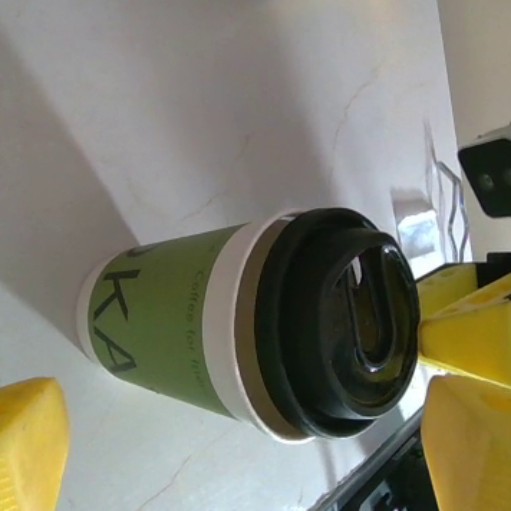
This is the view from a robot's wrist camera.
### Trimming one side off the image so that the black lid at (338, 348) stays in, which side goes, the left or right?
left

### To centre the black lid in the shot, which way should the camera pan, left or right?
right

